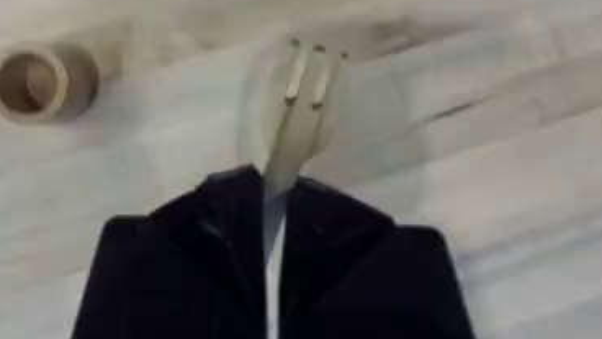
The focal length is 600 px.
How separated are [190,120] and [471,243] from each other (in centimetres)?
24.7

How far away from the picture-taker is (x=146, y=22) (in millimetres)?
464

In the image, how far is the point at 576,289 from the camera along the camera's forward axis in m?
0.502

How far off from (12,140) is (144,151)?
10.6cm

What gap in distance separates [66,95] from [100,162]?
0.076 meters

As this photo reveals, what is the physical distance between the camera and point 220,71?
0.471 metres

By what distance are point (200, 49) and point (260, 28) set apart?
51 mm

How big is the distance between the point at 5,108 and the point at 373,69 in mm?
277

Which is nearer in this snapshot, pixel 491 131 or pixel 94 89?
pixel 94 89

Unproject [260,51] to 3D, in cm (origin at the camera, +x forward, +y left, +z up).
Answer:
(47.2, 3.2, 9.4)

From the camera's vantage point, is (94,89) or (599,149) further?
(599,149)

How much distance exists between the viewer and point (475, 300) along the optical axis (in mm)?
497

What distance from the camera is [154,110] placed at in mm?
470

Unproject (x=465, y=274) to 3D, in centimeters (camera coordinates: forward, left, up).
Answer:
(49.5, -13.2, -8.4)

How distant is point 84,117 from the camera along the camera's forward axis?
0.466 meters

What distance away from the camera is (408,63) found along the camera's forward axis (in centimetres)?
48.1

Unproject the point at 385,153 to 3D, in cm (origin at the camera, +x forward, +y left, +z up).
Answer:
(48.4, -6.7, 1.3)

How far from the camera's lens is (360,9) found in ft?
1.559

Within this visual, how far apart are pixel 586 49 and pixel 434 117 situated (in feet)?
0.438

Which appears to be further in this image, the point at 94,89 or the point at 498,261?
the point at 498,261

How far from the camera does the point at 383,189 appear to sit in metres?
0.486
